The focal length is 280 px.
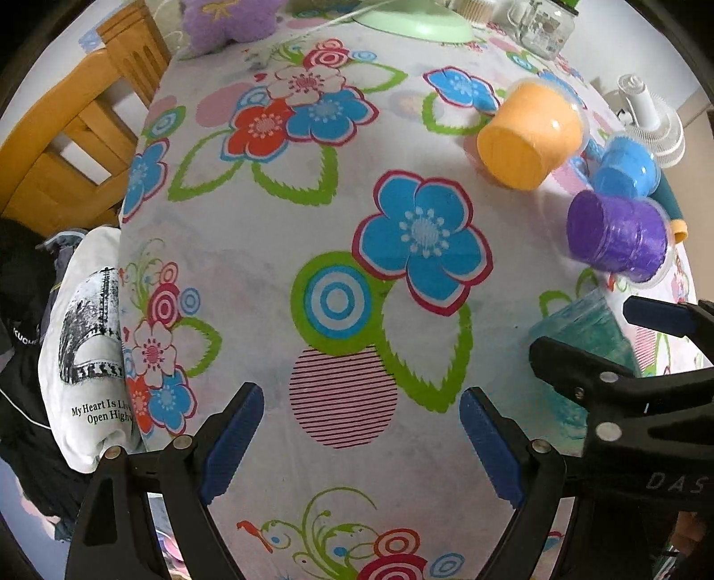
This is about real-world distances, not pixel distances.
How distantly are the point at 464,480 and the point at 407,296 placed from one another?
12.2 centimetres

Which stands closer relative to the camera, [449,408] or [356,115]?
[449,408]

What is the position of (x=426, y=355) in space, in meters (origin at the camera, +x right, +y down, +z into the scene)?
(0.037, 0.025, 0.150)

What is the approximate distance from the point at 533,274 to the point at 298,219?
16.0cm

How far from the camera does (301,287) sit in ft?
0.500

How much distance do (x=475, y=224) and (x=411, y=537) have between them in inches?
8.32

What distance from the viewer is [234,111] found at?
0.173 m

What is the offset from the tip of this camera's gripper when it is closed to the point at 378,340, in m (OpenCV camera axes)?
(0.011, -0.019, 0.019)

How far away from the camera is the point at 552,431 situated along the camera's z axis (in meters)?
0.144

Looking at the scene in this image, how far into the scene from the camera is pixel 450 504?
136mm

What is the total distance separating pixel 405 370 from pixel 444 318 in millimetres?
37

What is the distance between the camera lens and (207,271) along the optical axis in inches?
5.95

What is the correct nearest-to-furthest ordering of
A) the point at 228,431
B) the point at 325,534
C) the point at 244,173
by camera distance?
the point at 228,431
the point at 325,534
the point at 244,173

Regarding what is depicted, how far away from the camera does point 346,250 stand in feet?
0.514

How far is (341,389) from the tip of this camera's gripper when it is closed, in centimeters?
1.9

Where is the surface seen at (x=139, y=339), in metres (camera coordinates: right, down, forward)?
(-0.150, 0.019, 0.141)

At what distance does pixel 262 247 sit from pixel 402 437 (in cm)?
13.8

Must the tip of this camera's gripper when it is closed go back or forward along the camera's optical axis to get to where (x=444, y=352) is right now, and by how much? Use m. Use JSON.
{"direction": "forward", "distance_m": 0.020}

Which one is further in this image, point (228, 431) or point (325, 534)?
point (325, 534)

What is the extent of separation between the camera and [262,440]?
0.453 feet

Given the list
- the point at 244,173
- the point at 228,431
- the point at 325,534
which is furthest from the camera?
the point at 244,173

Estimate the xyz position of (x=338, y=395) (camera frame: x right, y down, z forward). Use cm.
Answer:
(-1.2, 4.6, 14.4)

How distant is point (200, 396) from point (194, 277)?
74 millimetres

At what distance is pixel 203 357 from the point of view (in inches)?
5.65

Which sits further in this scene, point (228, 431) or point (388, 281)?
point (388, 281)

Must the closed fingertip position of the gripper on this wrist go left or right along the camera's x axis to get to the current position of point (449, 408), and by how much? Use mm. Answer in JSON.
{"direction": "right", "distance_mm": 52}

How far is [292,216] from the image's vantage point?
15.9cm
